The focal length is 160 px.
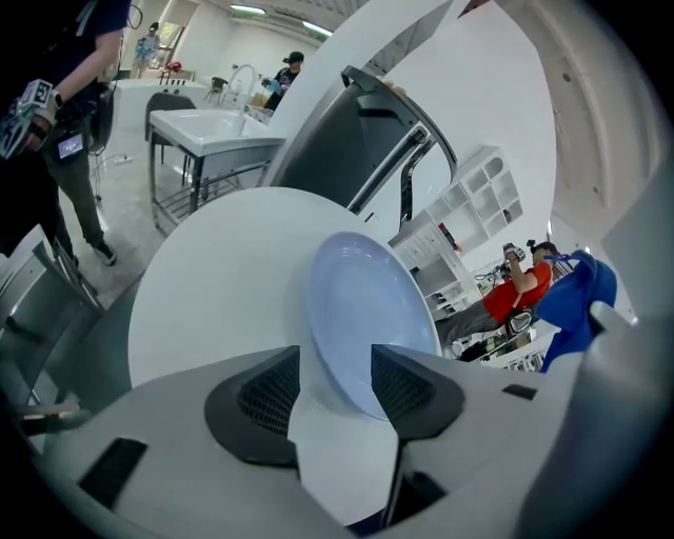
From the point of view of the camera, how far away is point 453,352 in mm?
1995

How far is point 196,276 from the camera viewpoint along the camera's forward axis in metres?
0.11

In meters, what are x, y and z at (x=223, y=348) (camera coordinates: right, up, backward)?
(-0.091, -0.064, -0.104)

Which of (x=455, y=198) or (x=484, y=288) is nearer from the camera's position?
(x=455, y=198)

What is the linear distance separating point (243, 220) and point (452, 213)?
2.14m

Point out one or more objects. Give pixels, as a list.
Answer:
- plate [369, 317]

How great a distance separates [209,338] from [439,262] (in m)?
2.62

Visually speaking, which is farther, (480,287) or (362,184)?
(480,287)

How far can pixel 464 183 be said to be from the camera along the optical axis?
134.6 cm

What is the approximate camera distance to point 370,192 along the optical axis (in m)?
0.66

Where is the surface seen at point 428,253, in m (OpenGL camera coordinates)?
(1.002, 0.174, -1.622)

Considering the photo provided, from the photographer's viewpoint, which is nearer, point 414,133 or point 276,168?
point 414,133

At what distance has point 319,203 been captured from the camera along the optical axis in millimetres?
289

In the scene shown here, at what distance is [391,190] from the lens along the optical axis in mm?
638

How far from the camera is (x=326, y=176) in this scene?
2.086 ft

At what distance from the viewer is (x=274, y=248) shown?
0.18m

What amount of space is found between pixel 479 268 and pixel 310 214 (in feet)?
10.07

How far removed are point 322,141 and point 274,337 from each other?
719 millimetres
